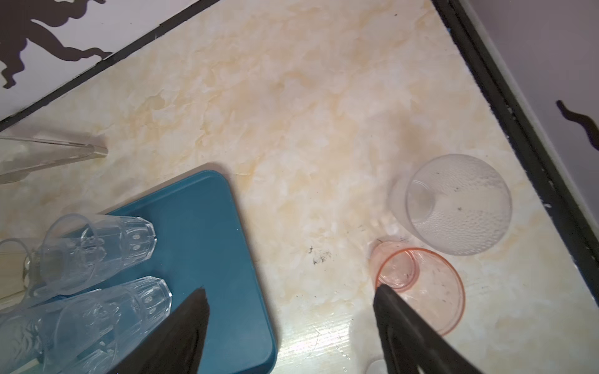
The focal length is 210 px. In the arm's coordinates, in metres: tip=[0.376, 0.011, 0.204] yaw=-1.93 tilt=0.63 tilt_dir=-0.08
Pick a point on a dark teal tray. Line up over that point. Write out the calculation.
Dark teal tray: pixel (200, 256)
Going straight down, the gripper lands at: (317, 237)
Gap right in the image ≈ -0.167 m
Gap up in the image ≈ -0.027 m
Image right, in the arm's axes = (cos(yaw), sin(yaw)) = (cos(-1.93), sin(-1.93)) = (-0.352, -0.936)
Image up, in the arm's axes = (-sin(yaw), cos(yaw)) = (0.936, -0.352)
Move = gap right × image right + gap up × image up = -0.167 × (-0.352, -0.936) + (-0.027) × (0.936, -0.352) = (0.034, 0.166) m
New position = tip + move = (0.376, 0.011) + (0.034, 0.166) = (0.410, 0.177) m
Length of the move = √(0.034² + 0.166²) = 0.169 m
Already lined up (within 0.02 m)? 0.169 ≥ 0.02, so no
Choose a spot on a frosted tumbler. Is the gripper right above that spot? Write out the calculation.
Frosted tumbler: pixel (103, 235)
Going straight down, the gripper lands at: (317, 237)
Gap right in the image ≈ -0.239 m
Gap up in the image ≈ 0.008 m
Image right, in the arm's axes = (cos(yaw), sin(yaw)) = (cos(-1.93), sin(-1.93)) = (-0.352, -0.936)
Image up, in the arm's axes = (-sin(yaw), cos(yaw)) = (0.936, -0.352)
Move = gap right × image right + gap up × image up = -0.239 × (-0.352, -0.936) + 0.008 × (0.936, -0.352) = (0.092, 0.221) m
New position = tip + move = (0.376, 0.011) + (0.092, 0.221) = (0.468, 0.232) m
Length of the move = √(0.092² + 0.221²) = 0.239 m
Lined up (within 0.02 m)? 0.239 ≥ 0.02, so no
